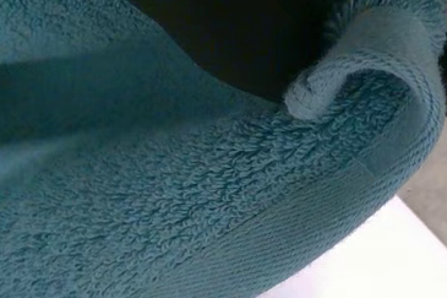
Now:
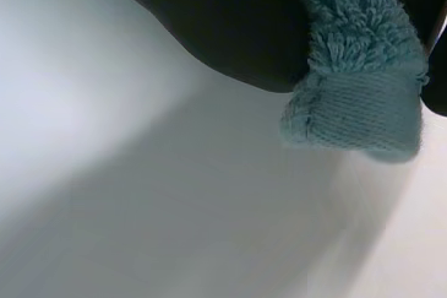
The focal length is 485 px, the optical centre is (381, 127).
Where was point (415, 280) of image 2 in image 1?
out of view
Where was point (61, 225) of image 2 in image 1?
out of view
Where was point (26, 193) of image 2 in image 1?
out of view
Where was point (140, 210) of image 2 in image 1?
out of view
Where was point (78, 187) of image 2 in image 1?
out of view
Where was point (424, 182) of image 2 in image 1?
out of view
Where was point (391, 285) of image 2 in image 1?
out of view
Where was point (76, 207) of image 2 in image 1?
out of view
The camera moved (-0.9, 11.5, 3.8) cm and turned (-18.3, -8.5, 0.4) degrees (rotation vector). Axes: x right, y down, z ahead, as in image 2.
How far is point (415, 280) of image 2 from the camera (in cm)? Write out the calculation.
In image 1: out of view, so can't triangulate
Depth ≈ 24.2 cm
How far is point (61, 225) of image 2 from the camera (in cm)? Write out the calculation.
In image 1: out of view, so can't triangulate
Depth ≈ 14.7 cm
